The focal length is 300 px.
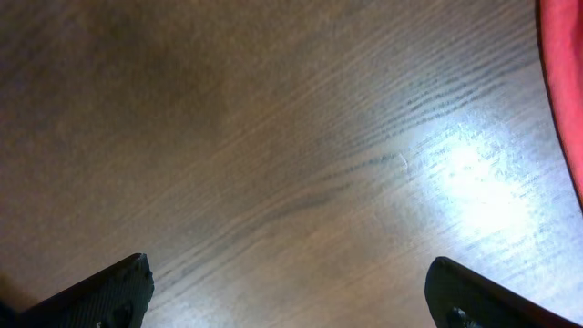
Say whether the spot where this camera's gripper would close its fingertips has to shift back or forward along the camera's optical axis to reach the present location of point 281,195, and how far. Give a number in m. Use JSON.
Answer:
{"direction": "forward", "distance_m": 0.105}

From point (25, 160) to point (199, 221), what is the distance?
115 millimetres

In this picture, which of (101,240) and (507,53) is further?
(101,240)

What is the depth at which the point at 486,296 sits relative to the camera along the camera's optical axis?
6.8 cm

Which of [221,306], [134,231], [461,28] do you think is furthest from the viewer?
[221,306]

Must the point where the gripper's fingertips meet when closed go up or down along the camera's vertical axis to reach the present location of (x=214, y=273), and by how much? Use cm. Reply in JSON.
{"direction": "down", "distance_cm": 4.9}

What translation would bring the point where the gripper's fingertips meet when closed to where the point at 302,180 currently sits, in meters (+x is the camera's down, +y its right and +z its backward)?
(-0.023, 0.009, -0.101)

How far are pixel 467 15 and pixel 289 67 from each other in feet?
0.339

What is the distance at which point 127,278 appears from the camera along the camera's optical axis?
8.1 centimetres

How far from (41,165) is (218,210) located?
0.115 metres

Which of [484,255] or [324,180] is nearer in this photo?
[324,180]

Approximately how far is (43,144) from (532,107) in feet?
1.006

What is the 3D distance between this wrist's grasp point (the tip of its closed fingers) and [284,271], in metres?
0.136

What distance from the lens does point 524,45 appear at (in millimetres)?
170

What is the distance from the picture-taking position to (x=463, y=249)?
220 mm

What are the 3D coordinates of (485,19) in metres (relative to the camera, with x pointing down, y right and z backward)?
(-0.080, 0.111, -0.164)

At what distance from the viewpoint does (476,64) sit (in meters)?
0.172

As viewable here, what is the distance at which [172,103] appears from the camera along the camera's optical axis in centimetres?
17.6

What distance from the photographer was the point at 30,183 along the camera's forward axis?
0.629ft

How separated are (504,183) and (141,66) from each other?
244 millimetres

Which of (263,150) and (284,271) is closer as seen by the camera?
(263,150)

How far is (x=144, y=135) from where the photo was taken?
0.598ft

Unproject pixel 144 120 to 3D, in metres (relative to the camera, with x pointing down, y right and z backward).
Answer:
(-0.026, -0.088, -0.179)

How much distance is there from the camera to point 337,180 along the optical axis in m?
0.197

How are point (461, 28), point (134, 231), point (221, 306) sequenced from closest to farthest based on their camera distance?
point (461, 28), point (134, 231), point (221, 306)

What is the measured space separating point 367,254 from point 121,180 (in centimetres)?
17.9

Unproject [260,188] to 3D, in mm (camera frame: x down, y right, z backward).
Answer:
(17, -19, -197)
